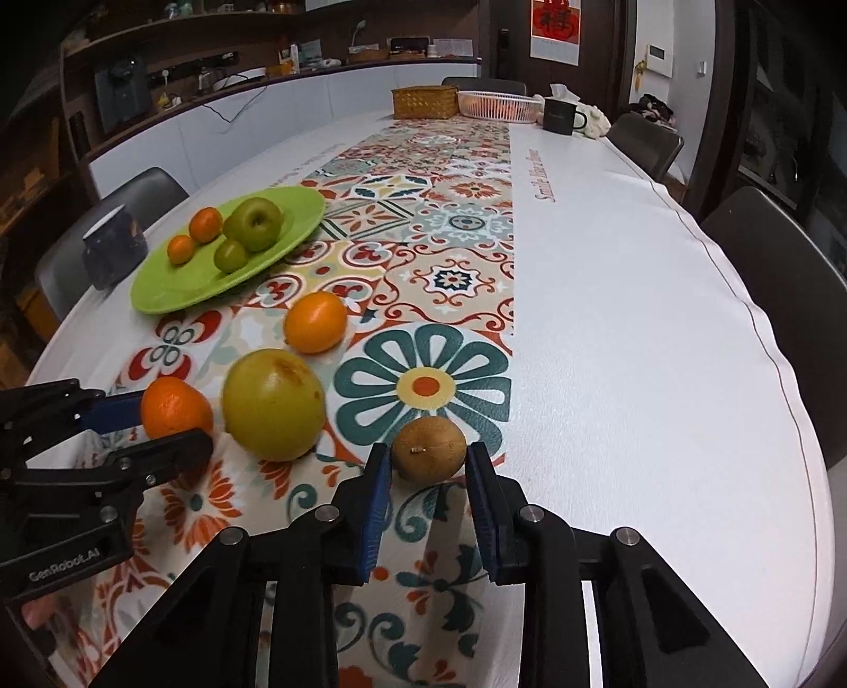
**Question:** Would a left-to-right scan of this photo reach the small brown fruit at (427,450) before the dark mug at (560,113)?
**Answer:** Yes.

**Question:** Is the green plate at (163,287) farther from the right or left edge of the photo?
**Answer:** Right.

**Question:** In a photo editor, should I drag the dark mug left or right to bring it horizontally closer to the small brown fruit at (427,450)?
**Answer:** Left.

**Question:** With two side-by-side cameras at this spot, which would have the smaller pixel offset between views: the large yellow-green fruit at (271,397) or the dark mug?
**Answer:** The dark mug.

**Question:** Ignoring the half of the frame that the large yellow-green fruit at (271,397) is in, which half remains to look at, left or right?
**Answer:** Right.

